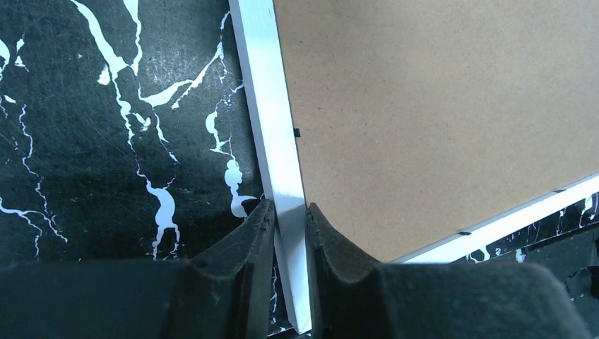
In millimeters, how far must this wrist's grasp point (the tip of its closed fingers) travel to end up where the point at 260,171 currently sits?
23

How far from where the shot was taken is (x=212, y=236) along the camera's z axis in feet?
0.479

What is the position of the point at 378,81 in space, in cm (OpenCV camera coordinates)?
(4.6, -4.9, 16.5)

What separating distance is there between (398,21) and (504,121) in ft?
0.367

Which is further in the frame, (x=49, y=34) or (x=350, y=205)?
(x=350, y=205)

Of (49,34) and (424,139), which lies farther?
(424,139)

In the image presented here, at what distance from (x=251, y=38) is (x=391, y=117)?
87mm

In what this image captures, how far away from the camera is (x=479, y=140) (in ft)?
0.667

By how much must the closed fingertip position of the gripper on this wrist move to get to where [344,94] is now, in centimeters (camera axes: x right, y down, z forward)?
(2.8, -5.8, 0.8)

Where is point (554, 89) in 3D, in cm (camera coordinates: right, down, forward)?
(19.9, -6.4, 23.0)

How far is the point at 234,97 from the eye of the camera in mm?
143

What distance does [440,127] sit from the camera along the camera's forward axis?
18.7 centimetres

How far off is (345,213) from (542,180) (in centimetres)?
18.3

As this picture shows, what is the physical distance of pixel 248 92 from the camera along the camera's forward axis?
0.462ft

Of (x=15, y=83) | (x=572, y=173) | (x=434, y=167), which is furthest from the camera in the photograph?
(x=572, y=173)

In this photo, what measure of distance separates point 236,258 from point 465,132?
0.179 metres

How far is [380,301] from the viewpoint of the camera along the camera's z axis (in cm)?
3.1

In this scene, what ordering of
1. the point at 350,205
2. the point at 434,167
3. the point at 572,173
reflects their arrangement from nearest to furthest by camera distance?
the point at 350,205 < the point at 434,167 < the point at 572,173

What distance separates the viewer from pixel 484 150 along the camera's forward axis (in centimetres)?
20.7

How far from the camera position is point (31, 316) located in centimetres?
3.0

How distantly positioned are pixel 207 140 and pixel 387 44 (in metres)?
0.108

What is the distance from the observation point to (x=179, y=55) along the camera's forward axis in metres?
0.131

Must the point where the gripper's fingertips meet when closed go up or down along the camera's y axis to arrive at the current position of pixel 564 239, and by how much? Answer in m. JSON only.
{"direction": "down", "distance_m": 0.045}

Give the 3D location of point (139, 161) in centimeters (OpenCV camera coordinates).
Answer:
(-6.6, -0.5, 12.9)

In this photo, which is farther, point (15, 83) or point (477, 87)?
point (477, 87)

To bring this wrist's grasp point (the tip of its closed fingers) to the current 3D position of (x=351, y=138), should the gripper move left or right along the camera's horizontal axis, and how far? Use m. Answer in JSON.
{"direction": "right", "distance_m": 0.033}

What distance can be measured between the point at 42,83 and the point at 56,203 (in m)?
0.046
